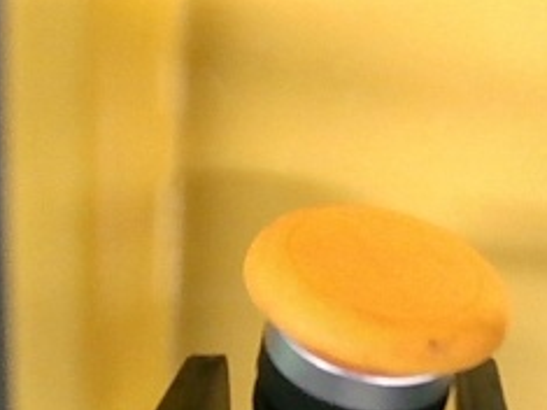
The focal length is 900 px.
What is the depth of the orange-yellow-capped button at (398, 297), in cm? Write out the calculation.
True size: about 3.7 cm
Endpoints: (248, 259), (505, 324)
Size in the image = sqrt((505 - 248)^2 + (324 - 259)^2) = 265 px
Depth = focal length * true size / size in the image = 900 * 3.7 / 265 = 12.6 cm
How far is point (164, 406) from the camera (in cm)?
14.1
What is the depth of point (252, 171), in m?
0.19
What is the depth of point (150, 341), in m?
0.19
